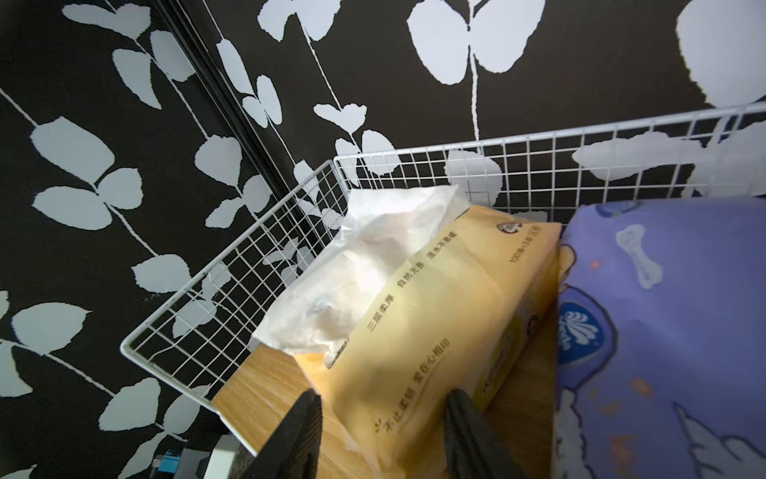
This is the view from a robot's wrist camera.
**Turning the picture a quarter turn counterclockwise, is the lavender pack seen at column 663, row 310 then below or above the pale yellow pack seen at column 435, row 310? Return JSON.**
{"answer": "above"}

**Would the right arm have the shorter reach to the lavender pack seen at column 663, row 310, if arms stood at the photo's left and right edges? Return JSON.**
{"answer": "yes"}

